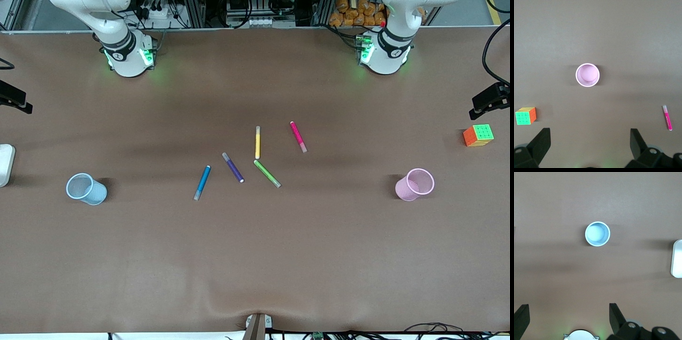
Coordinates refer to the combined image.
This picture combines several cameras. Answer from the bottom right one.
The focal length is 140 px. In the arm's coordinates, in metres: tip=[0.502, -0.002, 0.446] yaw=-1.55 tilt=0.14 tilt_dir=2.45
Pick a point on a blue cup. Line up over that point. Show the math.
Blue cup: pixel (597, 234)
Going straight down, the gripper lands at: (584, 247)
Offset right in the image ~ 0.055 m
Offset up in the image ~ 0.057 m
Image right, in the arm's axes = (cos(yaw), sin(yaw)) = (cos(-1.55), sin(-1.55)) = (0.021, -1.000)
Image up, in the arm's axes = (-sin(yaw), cos(yaw)) = (1.000, 0.021)
Move = offset right * image right + offset up * image up = 0.055 * (0.021, -1.000) + 0.057 * (1.000, 0.021) = (0.058, -0.054) m
Target = tip + move = (0.502, -0.002) + (0.058, -0.054) = (0.560, -0.056) m
Length of the move = sqrt(0.058**2 + (-0.054)**2) = 0.079 m
Lined up before moving (within 0.02 m)? 0.079 >= 0.02, so no
